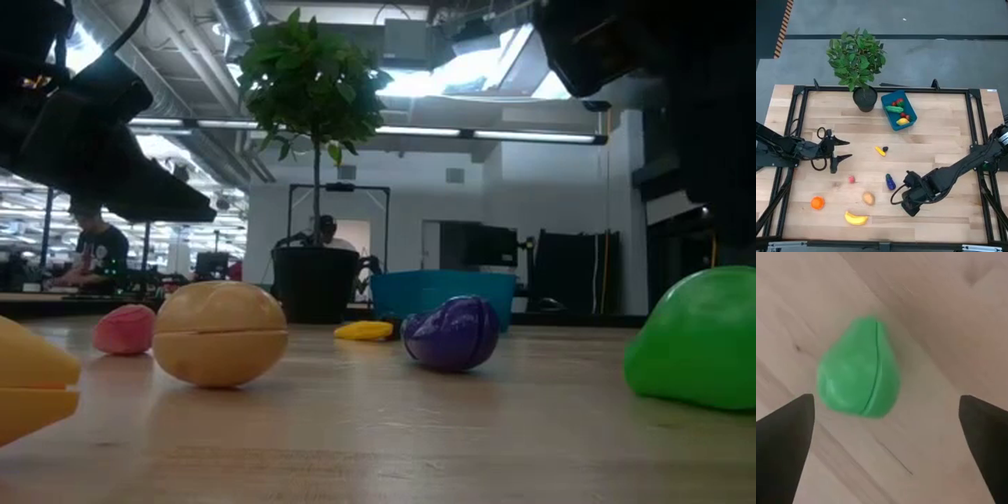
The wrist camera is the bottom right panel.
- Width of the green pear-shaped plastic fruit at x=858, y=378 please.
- Roughly 1.8 inches.
